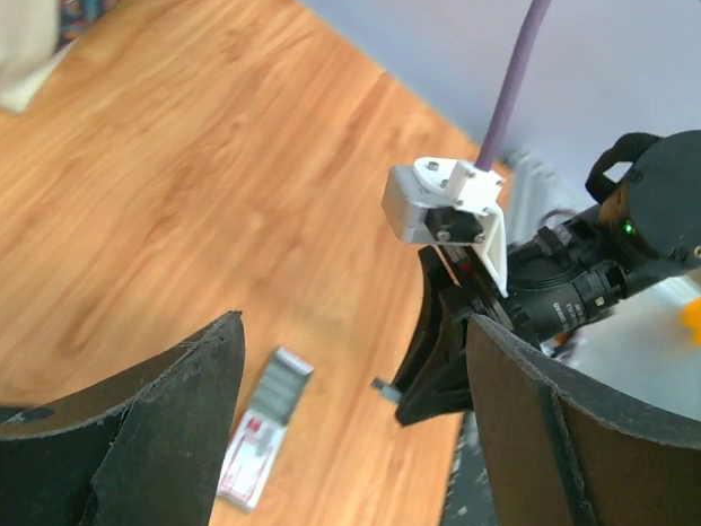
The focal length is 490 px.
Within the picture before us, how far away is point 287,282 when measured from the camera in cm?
48.6

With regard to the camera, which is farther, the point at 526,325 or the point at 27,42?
the point at 27,42

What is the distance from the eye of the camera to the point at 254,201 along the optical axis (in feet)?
1.660

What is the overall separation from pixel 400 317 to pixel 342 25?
466mm

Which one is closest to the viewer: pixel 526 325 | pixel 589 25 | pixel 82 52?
pixel 526 325

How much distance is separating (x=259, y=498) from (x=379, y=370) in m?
0.169

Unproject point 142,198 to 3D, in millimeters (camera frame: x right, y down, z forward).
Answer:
(-189, -59, 445)

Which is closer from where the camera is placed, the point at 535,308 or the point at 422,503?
the point at 535,308

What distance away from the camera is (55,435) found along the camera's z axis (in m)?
0.058

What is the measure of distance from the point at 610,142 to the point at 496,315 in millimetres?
641

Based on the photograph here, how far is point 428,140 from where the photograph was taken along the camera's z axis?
2.299ft

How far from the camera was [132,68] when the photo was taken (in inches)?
19.60

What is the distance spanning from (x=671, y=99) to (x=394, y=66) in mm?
403

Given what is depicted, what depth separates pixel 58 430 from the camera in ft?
0.203

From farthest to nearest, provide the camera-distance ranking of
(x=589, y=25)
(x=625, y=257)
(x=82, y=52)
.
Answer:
(x=589, y=25) → (x=82, y=52) → (x=625, y=257)

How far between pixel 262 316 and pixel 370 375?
12.4 cm

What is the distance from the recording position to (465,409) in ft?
1.041

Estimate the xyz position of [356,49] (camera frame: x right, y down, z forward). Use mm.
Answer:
(8, -310, 706)

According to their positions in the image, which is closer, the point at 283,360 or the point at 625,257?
the point at 625,257

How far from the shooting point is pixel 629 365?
0.735 meters

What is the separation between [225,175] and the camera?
50.2 cm

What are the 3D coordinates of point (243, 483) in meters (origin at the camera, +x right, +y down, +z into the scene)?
(-0.083, 0.171, 0.377)

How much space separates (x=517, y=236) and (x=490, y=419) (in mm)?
636
